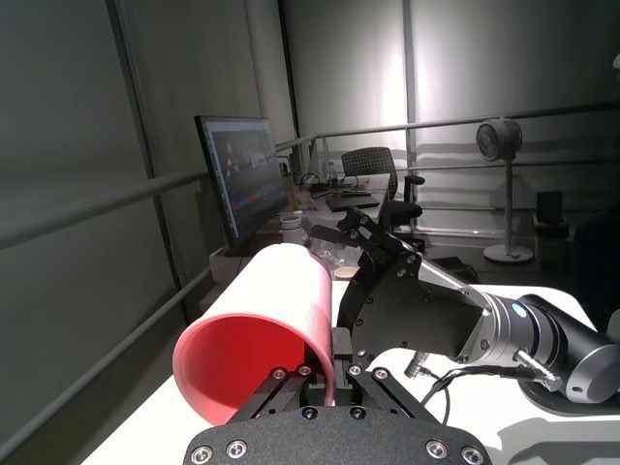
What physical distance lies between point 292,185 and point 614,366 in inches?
78.16

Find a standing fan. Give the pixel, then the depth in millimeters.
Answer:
(499, 140), 2413 millimeters

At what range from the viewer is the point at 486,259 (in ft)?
9.401

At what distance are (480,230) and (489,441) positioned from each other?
10.016ft

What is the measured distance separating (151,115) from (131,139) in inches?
6.54

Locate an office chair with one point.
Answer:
[373,170]

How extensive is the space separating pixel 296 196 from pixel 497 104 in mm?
1880

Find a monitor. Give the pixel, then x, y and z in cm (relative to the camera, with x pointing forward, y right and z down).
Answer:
[242, 174], at (122.2, -20.6, -18.4)

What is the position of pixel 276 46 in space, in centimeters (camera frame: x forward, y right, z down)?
(299.5, -23.8, -146.6)

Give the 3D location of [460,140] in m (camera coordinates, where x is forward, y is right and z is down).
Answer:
(3.002, 1.223, -0.722)

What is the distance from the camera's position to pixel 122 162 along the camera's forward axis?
1239mm

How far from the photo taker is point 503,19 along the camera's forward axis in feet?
8.640

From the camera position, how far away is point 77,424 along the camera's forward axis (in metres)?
1.035

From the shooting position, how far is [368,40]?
9.669 ft

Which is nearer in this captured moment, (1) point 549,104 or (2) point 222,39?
(2) point 222,39

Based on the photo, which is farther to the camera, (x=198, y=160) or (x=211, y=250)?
(x=198, y=160)

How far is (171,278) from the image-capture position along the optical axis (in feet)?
4.774

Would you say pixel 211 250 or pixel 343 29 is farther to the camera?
pixel 343 29

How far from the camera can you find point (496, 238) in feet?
10.270

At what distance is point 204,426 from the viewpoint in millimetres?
463
